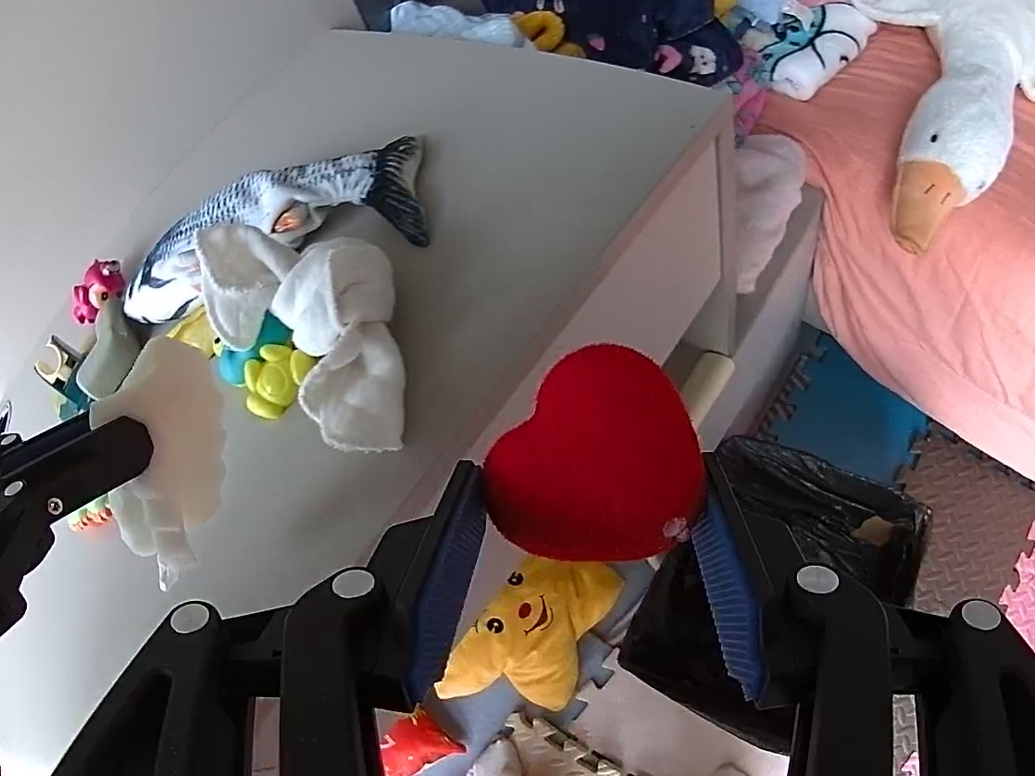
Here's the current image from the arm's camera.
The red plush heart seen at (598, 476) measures 42 mm across.
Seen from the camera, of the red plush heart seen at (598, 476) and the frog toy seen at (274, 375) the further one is the frog toy.
